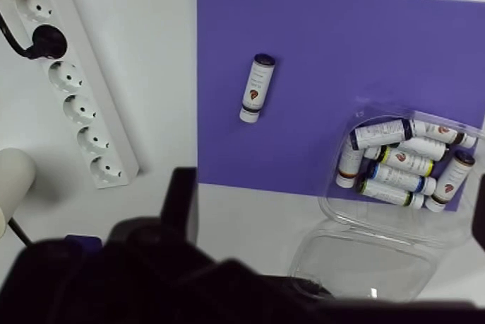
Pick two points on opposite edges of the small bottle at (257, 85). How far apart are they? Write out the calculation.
True span ≈ 8.3 cm
Endpoints: (248, 122), (266, 54)
Span in pixels = √((266 - 248)² + (122 - 54)²) = 70 px
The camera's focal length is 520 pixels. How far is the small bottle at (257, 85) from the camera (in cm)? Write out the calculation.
Distance from the camera = focal length × true span / span in pixels = 520 × 8.3 / 70 = 61.7 cm
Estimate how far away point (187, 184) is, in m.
0.143
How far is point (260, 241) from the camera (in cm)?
71.0
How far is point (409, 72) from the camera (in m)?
0.568
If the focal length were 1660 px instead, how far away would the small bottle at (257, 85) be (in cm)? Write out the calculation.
Distance from the camera = focal length × true span / span in pixels = 1660 × 8.3 / 70 = 196.8 cm
